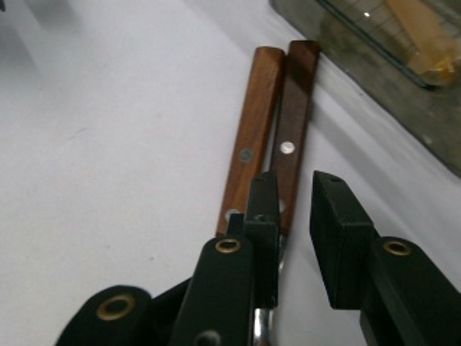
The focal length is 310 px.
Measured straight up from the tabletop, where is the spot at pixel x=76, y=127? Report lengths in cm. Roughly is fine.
0
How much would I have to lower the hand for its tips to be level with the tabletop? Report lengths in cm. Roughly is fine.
3
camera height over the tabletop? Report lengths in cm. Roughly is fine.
13
